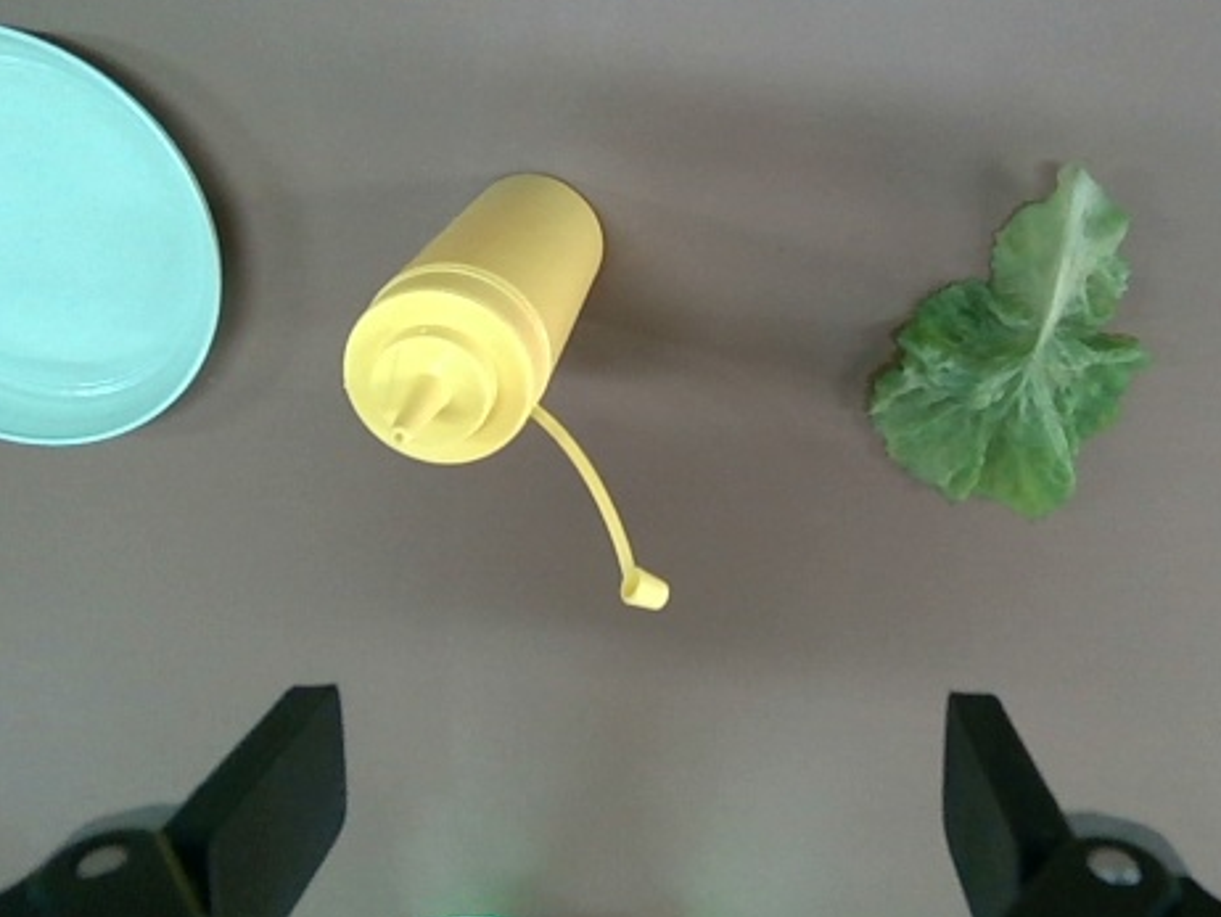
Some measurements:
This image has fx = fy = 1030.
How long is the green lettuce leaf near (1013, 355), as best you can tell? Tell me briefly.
0.161 meters, roughly.
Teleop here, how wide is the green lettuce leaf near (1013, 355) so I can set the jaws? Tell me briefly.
I'd say 0.104 meters.
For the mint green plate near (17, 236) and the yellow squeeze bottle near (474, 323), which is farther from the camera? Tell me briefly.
The mint green plate.
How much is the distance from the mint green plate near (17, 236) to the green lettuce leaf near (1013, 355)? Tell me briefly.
Roughly 0.470 meters.
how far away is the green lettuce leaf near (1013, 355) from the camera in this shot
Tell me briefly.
About 0.475 meters from the camera.
